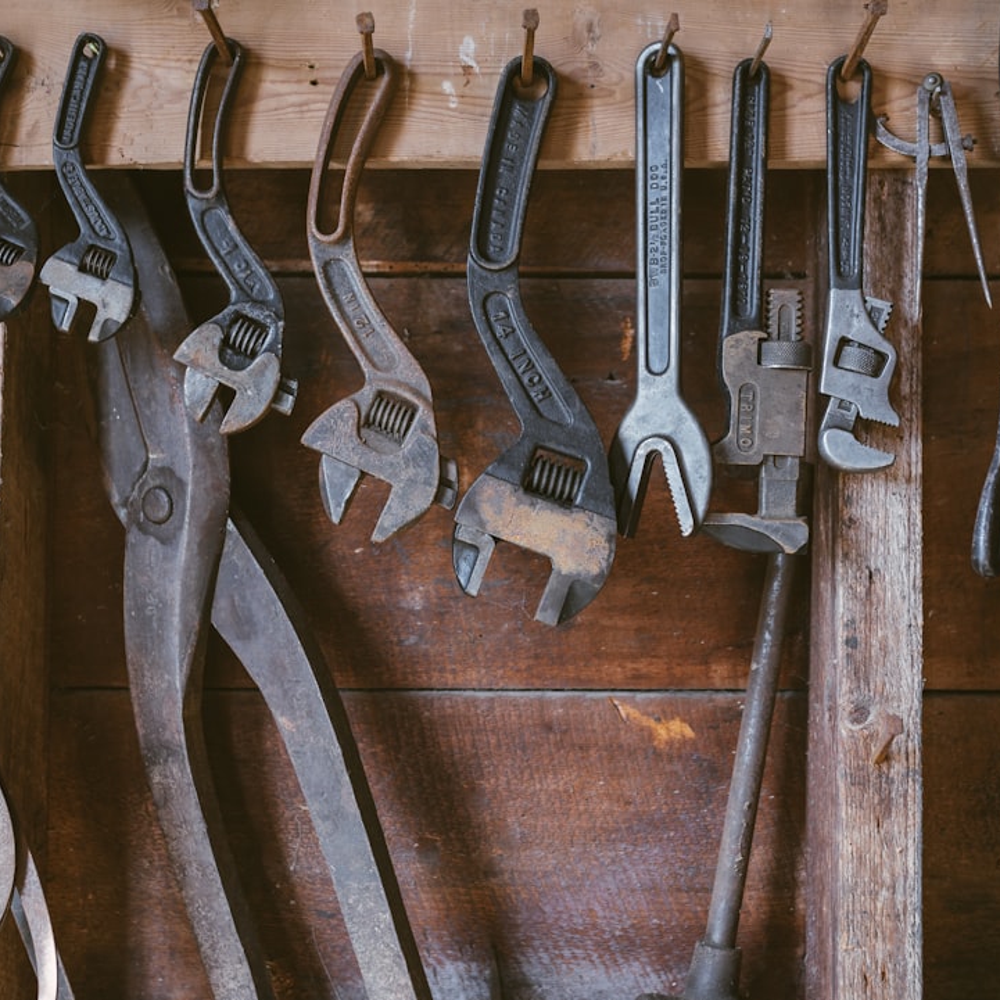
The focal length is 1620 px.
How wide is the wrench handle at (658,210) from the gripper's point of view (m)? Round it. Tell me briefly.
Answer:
Around 0.02 m across.
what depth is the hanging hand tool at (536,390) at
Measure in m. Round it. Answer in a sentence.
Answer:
It's about 0.87 m away.
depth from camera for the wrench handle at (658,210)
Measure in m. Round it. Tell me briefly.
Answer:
Roughly 0.87 m.
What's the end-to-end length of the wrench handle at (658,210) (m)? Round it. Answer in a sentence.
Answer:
I'd guess 0.18 m.
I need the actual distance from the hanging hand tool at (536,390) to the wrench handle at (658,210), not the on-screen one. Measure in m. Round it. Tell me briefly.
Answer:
roughly 0.12 m
